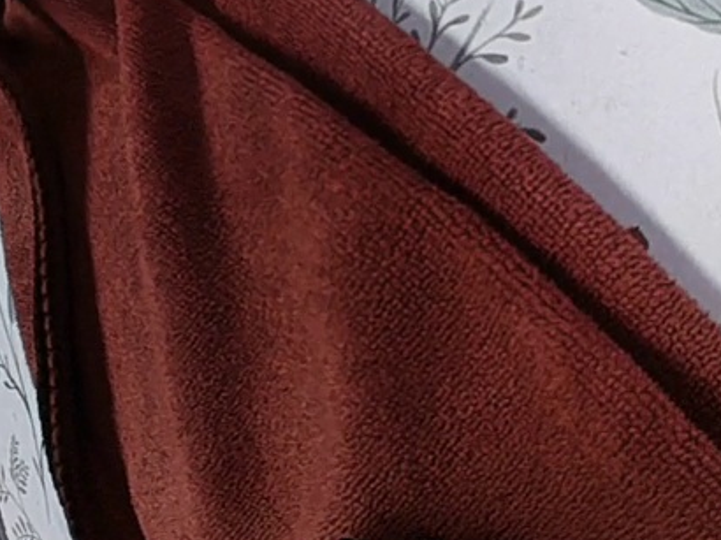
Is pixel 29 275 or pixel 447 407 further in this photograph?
pixel 29 275

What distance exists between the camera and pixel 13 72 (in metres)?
0.177

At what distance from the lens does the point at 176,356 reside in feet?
0.400

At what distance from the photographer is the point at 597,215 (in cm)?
8.5

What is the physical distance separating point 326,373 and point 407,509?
2.8 cm

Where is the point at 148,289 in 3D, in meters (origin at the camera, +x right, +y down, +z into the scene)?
(-0.047, 0.004, 0.129)

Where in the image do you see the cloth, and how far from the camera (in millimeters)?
[394,328], 100 millimeters

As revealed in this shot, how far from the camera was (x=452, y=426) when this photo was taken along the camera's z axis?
0.312 ft

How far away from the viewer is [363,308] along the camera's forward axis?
0.103 metres

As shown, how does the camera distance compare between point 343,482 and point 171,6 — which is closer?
point 343,482

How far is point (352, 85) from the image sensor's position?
11.0 centimetres

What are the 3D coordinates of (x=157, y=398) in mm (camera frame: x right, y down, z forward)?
(-48, 30, 134)

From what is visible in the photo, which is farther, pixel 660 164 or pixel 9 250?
pixel 9 250

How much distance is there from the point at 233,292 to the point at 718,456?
0.307ft

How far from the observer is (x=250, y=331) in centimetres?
11.9

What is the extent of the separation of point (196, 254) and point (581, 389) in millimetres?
82

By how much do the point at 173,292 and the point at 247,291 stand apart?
0.017 metres

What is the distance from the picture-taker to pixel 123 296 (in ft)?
0.476
